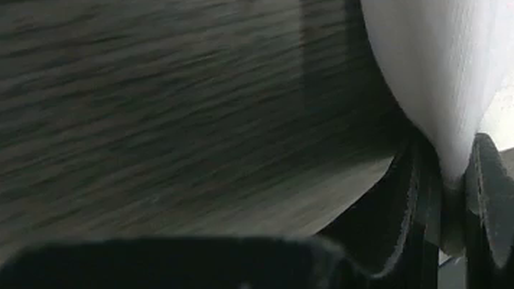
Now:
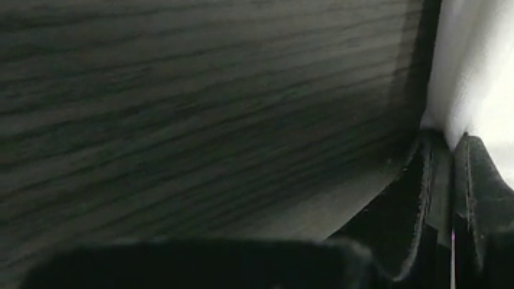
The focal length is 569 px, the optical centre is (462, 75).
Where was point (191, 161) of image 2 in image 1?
moved
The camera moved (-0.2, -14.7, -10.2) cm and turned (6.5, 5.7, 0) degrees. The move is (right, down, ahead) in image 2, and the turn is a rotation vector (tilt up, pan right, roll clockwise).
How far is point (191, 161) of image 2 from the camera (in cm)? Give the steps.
In image 1: it moved, so can't triangulate
Depth by eye ≈ 9.5 cm
